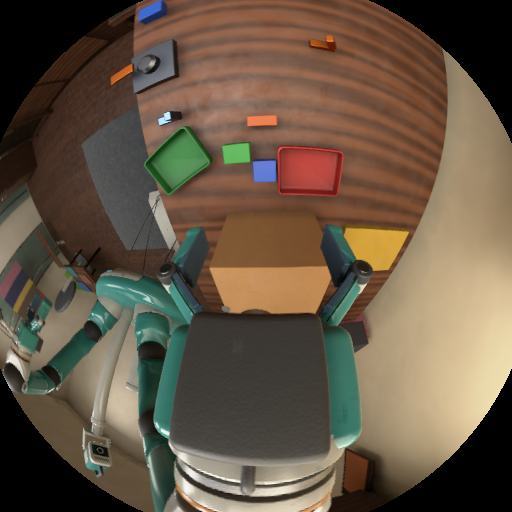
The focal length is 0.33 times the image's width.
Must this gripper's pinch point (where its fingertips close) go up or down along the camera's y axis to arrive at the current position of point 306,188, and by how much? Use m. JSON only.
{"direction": "up", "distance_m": 0.129}

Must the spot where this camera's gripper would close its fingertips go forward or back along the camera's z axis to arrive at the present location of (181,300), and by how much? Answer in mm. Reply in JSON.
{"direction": "back", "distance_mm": 49}

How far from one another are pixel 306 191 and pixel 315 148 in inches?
3.79

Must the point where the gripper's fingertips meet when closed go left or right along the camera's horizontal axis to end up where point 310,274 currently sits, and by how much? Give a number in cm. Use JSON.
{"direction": "right", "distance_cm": 8.0}

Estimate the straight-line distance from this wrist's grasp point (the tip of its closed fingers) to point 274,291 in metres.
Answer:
0.178

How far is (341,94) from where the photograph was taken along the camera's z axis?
182 millimetres

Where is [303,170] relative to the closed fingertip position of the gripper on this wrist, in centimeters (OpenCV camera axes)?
(9.0, -15.8, 16.9)

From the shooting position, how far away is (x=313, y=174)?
12.14 inches

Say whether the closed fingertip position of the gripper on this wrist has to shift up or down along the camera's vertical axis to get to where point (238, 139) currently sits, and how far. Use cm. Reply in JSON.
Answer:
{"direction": "up", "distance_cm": 20.9}

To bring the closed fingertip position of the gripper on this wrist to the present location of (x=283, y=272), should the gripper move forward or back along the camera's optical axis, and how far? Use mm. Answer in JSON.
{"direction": "forward", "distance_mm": 121}

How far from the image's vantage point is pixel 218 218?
15.78 inches

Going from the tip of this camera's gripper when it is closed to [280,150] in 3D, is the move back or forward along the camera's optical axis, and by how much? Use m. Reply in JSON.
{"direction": "forward", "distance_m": 0.144}

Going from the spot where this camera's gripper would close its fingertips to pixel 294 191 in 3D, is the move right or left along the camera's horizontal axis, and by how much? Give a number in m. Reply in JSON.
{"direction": "right", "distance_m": 0.073}

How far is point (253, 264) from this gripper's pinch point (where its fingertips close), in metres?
0.126

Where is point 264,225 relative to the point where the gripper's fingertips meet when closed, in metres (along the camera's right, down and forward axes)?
(0.010, -0.045, 0.199)

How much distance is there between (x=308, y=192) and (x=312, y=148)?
9.5cm

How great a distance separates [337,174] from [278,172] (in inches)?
4.94

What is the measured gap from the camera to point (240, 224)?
1.123 feet

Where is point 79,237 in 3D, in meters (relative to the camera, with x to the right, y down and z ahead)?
(-2.550, -0.267, 1.461)

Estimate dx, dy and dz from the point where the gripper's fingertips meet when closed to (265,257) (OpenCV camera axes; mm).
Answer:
(8, 19, 132)
